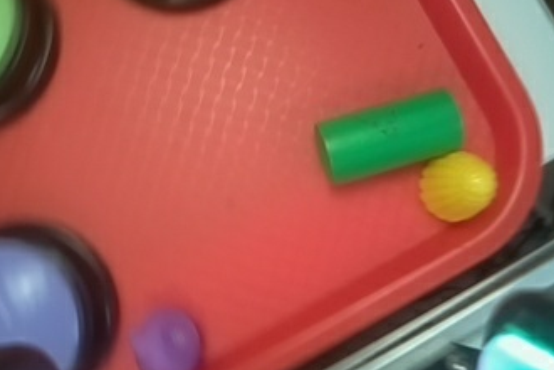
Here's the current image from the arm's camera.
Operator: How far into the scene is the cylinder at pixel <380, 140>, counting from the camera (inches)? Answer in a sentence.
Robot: The cylinder at pixel <380, 140> sits 9.7 inches from the camera.
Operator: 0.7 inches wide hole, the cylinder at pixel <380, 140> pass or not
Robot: no
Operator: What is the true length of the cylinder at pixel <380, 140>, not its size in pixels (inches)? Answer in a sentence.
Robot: In real life, the cylinder at pixel <380, 140> is about 2.6 inches long.
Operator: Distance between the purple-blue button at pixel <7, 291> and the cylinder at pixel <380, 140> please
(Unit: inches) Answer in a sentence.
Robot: Measured point to point, the purple-blue button at pixel <7, 291> and the cylinder at pixel <380, 140> are 7.0 inches apart.
